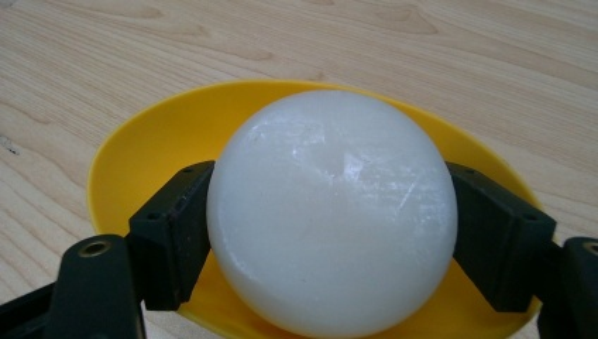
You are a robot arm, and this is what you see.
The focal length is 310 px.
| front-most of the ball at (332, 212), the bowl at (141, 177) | the ball |
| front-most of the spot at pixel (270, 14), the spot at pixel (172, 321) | the spot at pixel (172, 321) |
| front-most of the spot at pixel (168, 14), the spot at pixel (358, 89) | the spot at pixel (358, 89) |
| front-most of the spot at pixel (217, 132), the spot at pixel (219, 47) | the spot at pixel (217, 132) |
